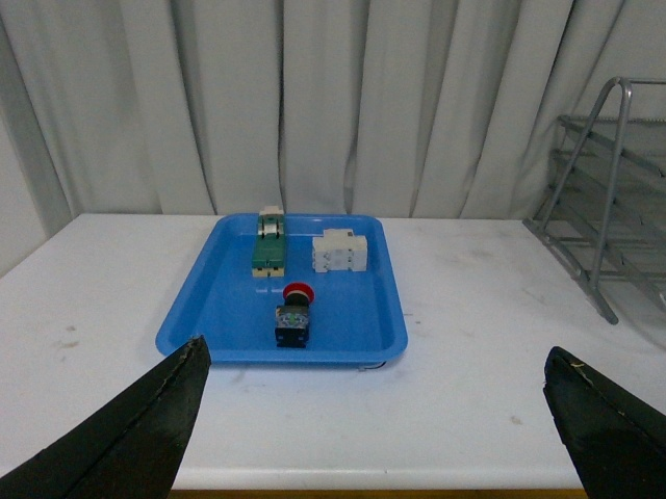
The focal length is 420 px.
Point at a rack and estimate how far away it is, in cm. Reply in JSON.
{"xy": [609, 208], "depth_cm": 50.9}
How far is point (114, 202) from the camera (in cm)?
73.0
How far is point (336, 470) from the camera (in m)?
0.34
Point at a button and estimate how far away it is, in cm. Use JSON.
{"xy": [293, 317], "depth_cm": 46.0}
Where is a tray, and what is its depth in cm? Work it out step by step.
Pixel: (229, 301)
Opposite edges: (183, 285), (397, 292)
Size in pixels = √((397 − 183)² + (292 − 285)²) = 214 px
True size ≈ 26.5 cm
Depth = focal length × true size ÷ size in pixels = 420 × 26.5 ÷ 214 = 52.0 cm
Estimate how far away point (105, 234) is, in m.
0.68
